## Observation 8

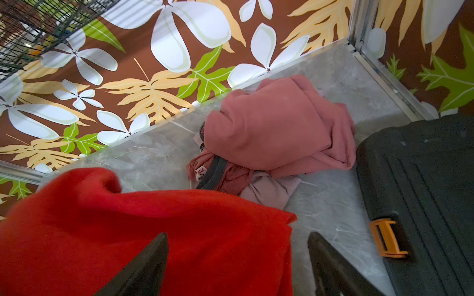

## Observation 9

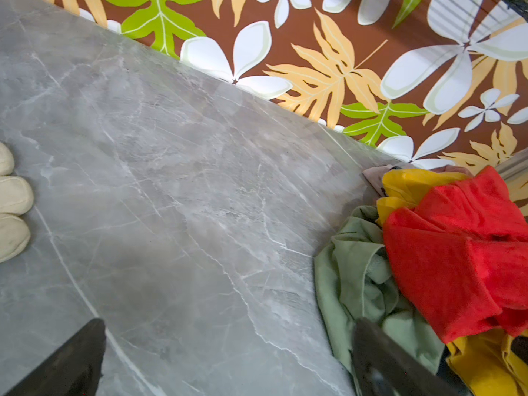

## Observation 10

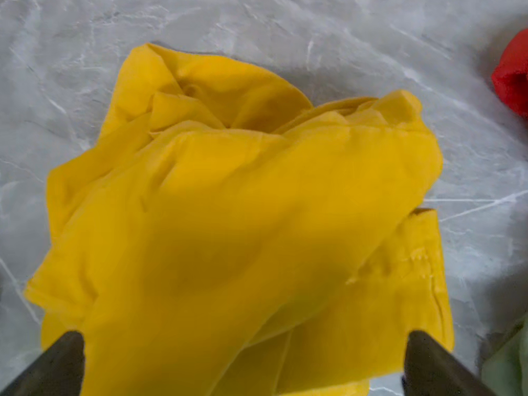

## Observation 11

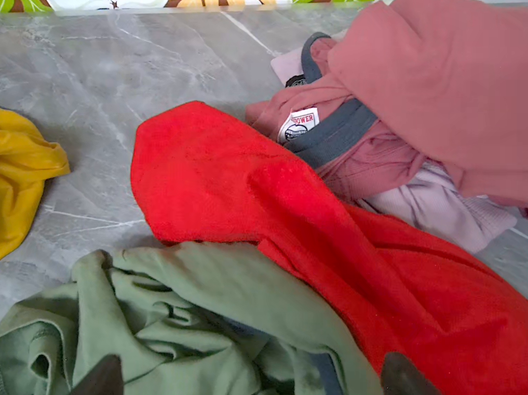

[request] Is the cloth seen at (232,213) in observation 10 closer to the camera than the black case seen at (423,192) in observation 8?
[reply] Yes.
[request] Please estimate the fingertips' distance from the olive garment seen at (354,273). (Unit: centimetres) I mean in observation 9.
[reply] 23
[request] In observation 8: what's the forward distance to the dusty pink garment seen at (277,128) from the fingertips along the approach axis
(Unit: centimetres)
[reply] 20
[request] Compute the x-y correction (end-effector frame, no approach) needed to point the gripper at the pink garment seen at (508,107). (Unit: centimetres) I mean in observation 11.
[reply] right by 19 and up by 1
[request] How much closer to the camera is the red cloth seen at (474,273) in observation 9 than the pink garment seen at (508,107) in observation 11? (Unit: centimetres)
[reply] 4
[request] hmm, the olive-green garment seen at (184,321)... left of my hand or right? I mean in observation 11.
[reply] left
